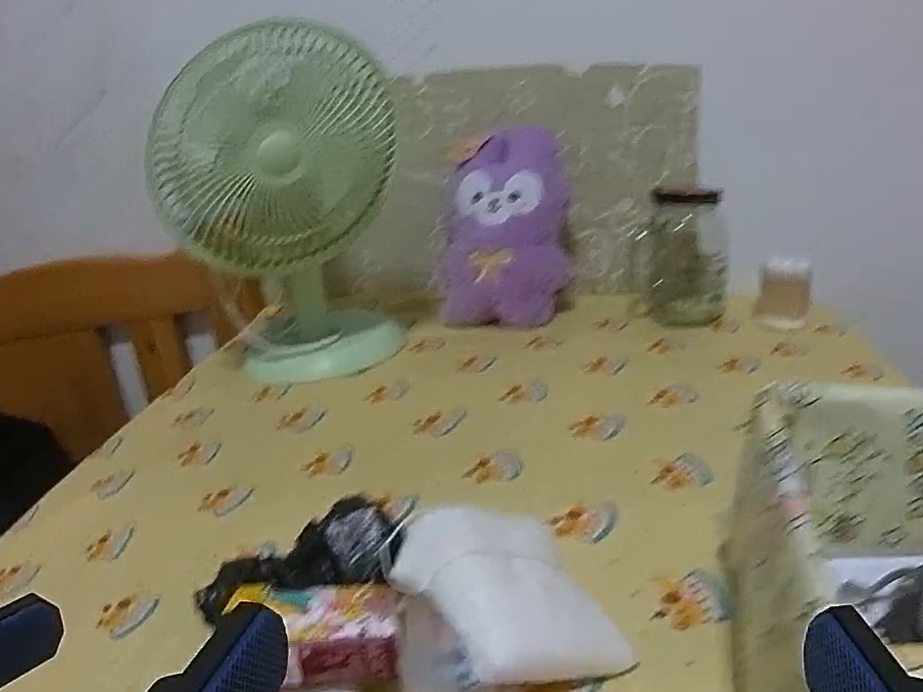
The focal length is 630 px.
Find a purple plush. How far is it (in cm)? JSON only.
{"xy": [506, 264], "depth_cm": 61.5}
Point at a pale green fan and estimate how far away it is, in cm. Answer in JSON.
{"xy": [274, 131], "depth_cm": 40.9}
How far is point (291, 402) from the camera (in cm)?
50.9
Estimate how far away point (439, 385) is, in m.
0.524
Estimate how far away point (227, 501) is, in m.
0.374
